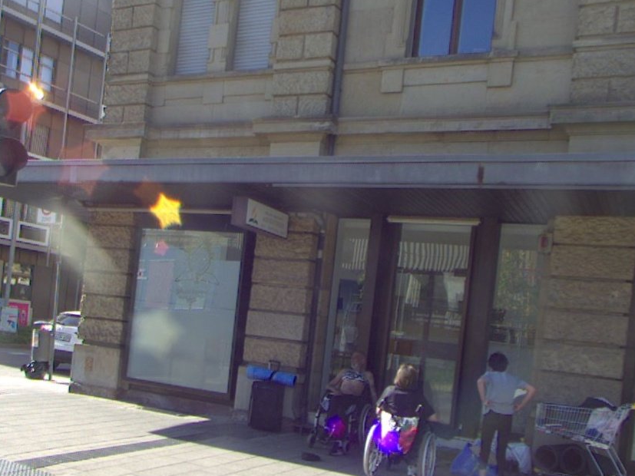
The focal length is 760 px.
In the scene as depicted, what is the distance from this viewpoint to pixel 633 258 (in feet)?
30.4

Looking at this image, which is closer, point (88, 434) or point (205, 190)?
point (88, 434)

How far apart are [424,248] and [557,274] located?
16.8 ft

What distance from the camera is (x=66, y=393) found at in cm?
1227

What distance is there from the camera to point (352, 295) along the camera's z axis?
923 inches

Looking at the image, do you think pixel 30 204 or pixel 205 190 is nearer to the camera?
pixel 205 190

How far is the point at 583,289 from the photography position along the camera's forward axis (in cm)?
943

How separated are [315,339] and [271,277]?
1091 mm

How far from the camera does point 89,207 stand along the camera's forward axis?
12.4m

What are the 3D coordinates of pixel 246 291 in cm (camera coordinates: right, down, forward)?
(-108, 77, 1129)

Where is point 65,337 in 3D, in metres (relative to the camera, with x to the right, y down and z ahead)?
(-5.76, 2.15, 16.71)

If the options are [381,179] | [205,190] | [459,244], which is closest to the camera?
[381,179]

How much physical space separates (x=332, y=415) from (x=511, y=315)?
4.22 m

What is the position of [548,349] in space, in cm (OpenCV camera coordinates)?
(279, 133, 943)

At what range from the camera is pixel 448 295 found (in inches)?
565

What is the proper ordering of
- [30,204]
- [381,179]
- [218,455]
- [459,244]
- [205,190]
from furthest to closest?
[459,244], [30,204], [205,190], [381,179], [218,455]

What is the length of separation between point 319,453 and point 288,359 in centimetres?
187

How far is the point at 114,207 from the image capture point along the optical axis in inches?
488

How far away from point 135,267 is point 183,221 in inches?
48.0

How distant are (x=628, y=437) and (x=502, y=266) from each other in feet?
12.5

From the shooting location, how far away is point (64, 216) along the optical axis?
14818 millimetres

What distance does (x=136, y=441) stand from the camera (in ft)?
27.9

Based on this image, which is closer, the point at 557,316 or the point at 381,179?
the point at 381,179
